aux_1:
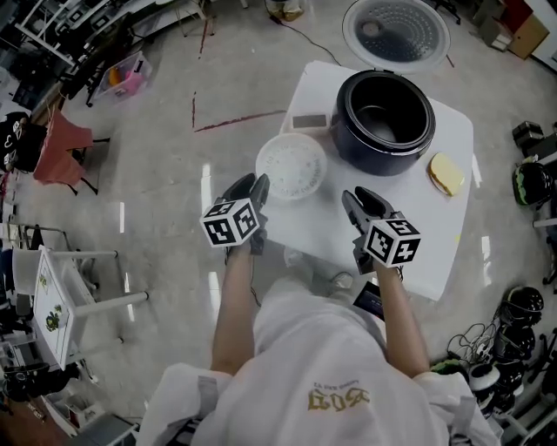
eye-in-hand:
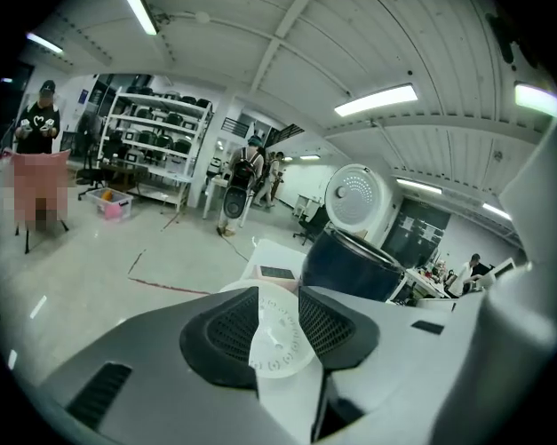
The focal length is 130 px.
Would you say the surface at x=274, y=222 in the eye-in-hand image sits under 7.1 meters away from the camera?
yes
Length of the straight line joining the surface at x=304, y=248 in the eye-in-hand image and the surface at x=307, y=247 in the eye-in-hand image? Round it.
around 0.2 meters
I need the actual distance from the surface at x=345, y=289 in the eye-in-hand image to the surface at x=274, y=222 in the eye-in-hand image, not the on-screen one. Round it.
around 3.3 meters
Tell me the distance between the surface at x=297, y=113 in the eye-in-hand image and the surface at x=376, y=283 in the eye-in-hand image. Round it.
around 3.6 meters
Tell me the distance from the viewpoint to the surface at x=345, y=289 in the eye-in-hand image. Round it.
around 0.3 meters
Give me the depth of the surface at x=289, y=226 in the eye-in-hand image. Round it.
around 3.8 meters
